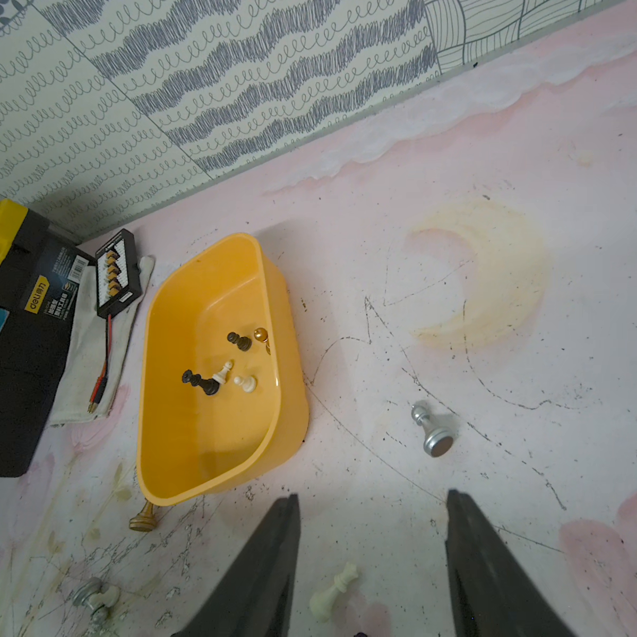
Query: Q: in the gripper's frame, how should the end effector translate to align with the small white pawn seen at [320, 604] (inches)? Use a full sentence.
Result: Lining up the fingers on the small white pawn seen at [320, 604] means moving them 1.4 inches to the left and 8.5 inches down.
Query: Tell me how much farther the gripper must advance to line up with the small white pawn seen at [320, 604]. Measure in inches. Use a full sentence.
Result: Measured along the approach axis, the fingertips are short of the small white pawn seen at [320, 604] by 3.3 inches.
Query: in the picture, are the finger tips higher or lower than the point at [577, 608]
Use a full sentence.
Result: In the picture, the finger tips appear higher than the point at [577, 608].
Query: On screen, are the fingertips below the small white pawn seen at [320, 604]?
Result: No.
